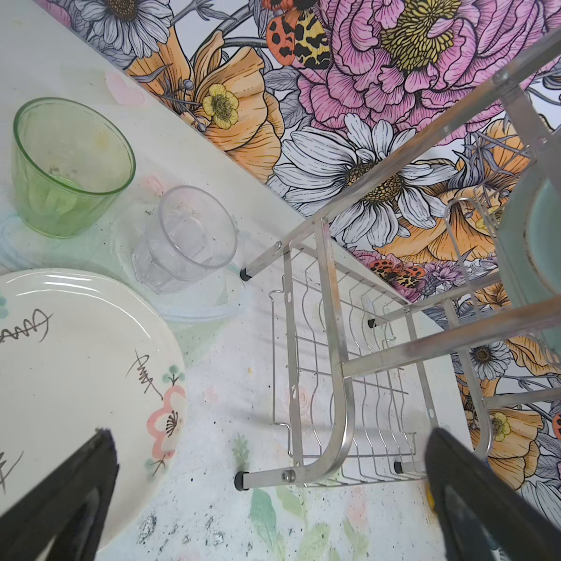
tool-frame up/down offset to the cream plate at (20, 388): down: 88 millimetres
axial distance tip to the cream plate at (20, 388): 110 millimetres
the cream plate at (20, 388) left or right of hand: left
